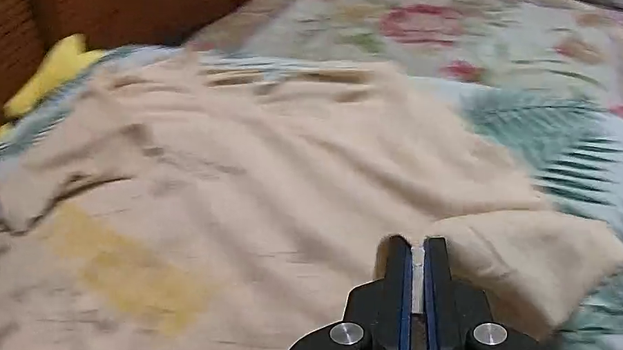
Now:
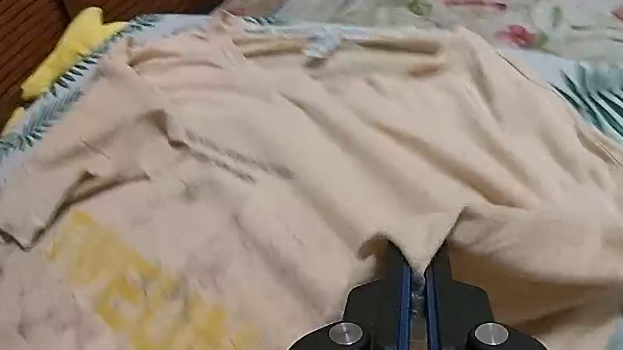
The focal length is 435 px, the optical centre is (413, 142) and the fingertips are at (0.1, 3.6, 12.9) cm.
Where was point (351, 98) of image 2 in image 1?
[291, 118]
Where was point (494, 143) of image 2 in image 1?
[402, 151]
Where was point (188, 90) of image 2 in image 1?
[158, 110]
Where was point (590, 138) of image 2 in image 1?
[477, 151]
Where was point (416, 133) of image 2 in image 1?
[340, 143]
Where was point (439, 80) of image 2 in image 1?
[361, 104]
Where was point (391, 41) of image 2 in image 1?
[327, 72]
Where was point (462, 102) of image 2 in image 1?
[378, 122]
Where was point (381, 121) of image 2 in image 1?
[315, 137]
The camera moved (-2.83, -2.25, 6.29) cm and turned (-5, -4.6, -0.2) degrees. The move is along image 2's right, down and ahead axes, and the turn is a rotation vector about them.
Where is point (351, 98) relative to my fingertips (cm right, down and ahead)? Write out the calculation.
Same point in image 1: (291, 118)
Lens distortion: too large to triangulate
Depth by eye ≈ 29.4 cm
Right of the camera = (x − centre x) × depth / focal length = (351 − 413) × 29.4 / 435 = -4.2 cm
Down from the camera = (y − centre y) × depth / focal length = (98 − 142) × 29.4 / 435 = -3.0 cm
From the fingertips = (right, down, depth) − fingertips = (-4.2, -3.0, 29.4) − (0.1, 3.6, 12.9) = (-4.3, -6.6, 16.5) cm
Between the fingers? no
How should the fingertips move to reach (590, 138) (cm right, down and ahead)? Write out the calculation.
Same point in image 1: (477, 151)
Lens distortion: too large to triangulate
Depth by eye ≈ 25.2 cm
Right of the camera ≈ 10.9 cm
Down from the camera ≈ -0.2 cm
From the fingertips = (right, down, depth) − fingertips = (10.9, -0.2, 25.2) − (0.1, 3.6, 12.9) = (10.8, -3.8, 12.3) cm
Between the fingers? no
